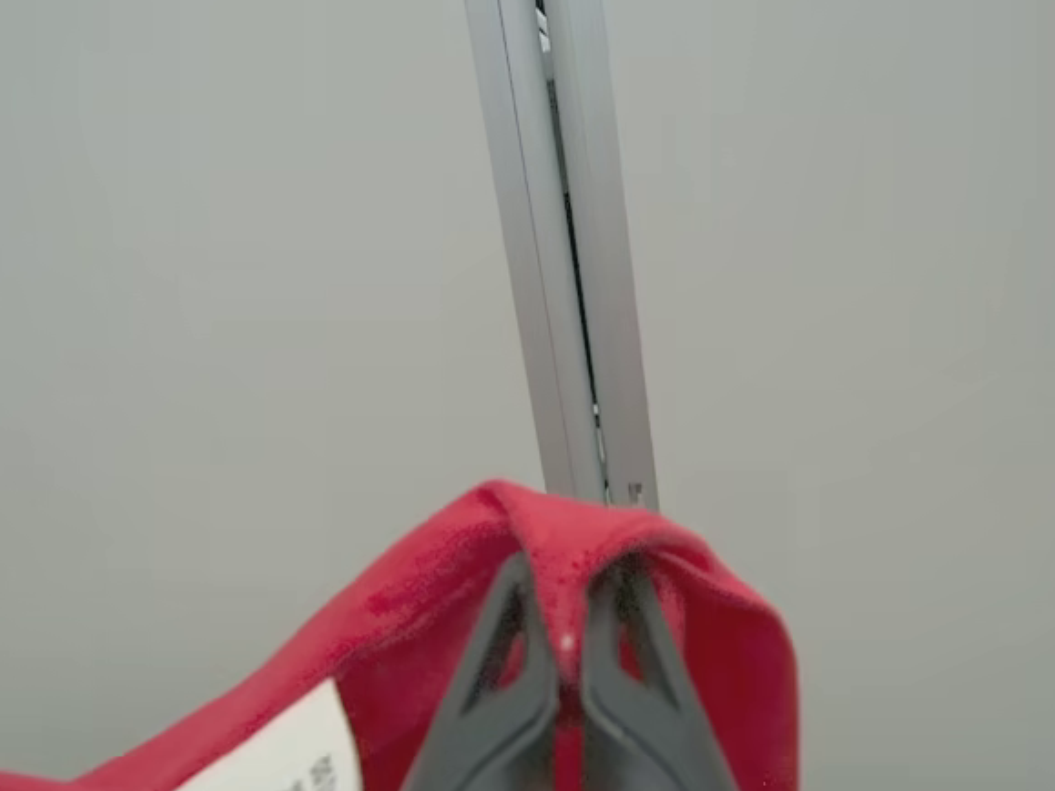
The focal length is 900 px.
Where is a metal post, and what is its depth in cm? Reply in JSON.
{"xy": [542, 132], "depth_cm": 52.6}
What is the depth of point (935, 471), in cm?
51.8
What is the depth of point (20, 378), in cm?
63.2
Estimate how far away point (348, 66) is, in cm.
53.5
